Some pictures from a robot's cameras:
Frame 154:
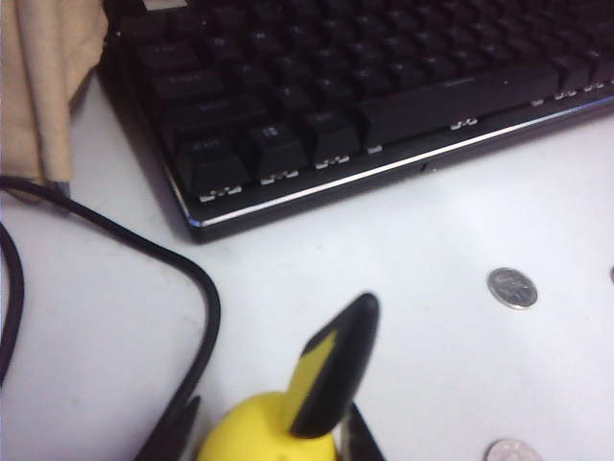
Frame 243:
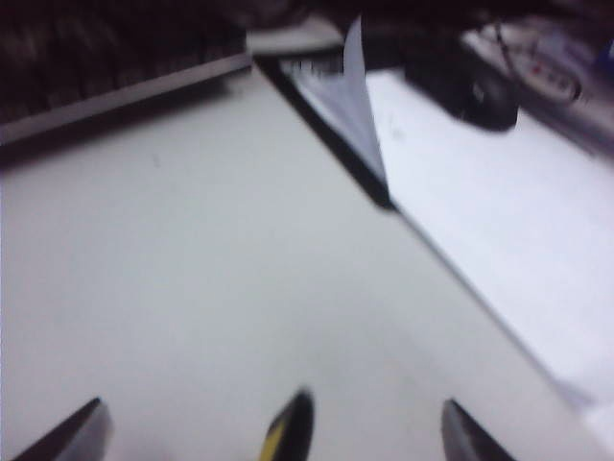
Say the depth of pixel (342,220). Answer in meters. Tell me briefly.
Roughly 0.249 m.
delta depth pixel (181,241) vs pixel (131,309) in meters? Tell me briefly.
About 0.031 m further away.
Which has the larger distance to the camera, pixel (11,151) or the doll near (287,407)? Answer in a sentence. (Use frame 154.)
The farther one is pixel (11,151).
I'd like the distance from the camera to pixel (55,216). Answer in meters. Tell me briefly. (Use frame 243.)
0.202 m, roughly.
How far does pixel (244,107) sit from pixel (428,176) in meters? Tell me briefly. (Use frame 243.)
0.137 m
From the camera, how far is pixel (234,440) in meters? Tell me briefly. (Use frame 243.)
About 0.154 m from the camera.
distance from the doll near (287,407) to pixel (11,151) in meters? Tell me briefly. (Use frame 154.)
~0.140 m
